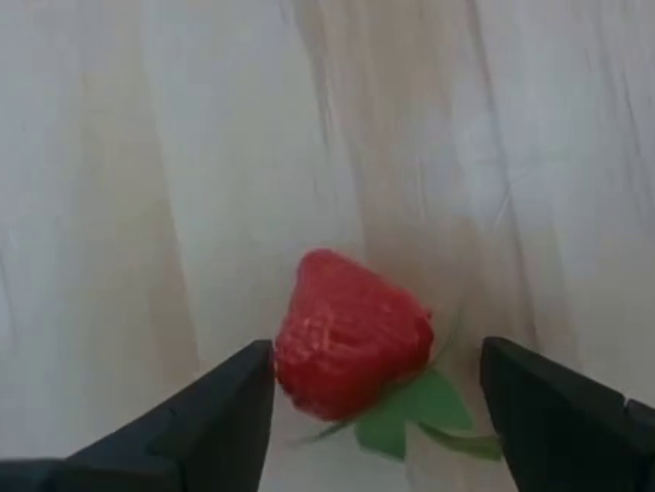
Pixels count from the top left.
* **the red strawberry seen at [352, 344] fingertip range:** 16 mm
